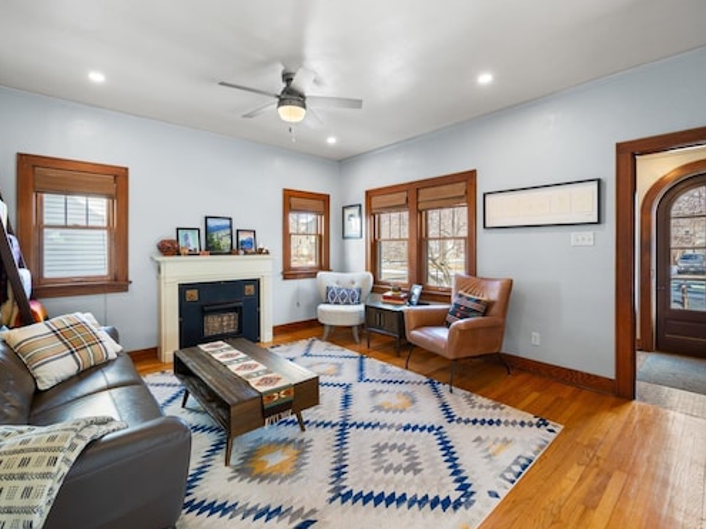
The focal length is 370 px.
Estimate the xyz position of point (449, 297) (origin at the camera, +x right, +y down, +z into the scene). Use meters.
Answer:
(1.16, 0.40, 4.41)

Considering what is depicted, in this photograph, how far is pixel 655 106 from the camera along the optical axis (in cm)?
293

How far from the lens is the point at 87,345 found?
236cm

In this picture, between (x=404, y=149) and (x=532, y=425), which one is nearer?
(x=532, y=425)

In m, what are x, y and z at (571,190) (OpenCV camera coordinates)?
(1.95, -0.66, 3.35)

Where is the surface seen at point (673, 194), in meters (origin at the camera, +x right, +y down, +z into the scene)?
(3.68, -0.79, 4.31)

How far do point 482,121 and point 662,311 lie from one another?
3109 millimetres

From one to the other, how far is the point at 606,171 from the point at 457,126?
1.66 metres

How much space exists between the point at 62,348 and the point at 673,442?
3.88 m

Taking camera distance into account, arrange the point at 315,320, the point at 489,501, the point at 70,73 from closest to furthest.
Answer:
1. the point at 489,501
2. the point at 70,73
3. the point at 315,320

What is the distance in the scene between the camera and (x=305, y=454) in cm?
217

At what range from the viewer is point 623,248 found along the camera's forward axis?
120 inches

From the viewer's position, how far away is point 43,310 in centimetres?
308

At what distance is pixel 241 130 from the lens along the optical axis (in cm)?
444

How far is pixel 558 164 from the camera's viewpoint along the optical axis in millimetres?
3459

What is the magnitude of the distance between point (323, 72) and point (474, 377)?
301cm

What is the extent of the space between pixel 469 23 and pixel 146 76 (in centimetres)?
255

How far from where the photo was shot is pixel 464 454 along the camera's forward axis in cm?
219

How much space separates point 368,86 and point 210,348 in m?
2.60

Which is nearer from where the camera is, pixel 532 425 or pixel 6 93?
pixel 532 425

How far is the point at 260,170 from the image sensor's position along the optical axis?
499 cm

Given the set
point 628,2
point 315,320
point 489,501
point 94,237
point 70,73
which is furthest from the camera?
point 315,320

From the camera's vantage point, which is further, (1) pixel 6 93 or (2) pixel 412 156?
(2) pixel 412 156
